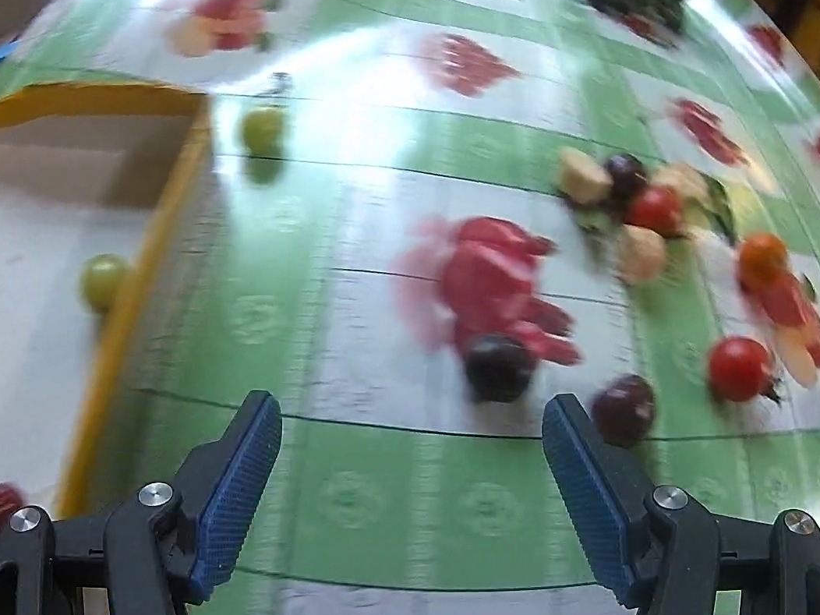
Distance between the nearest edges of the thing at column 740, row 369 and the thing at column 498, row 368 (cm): 9 cm
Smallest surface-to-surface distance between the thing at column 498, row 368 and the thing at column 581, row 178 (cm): 11 cm
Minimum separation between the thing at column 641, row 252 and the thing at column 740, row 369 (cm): 5 cm
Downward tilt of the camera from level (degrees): 58 deg
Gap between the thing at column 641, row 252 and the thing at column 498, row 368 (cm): 8 cm
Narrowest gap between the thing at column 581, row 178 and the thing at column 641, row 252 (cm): 3 cm
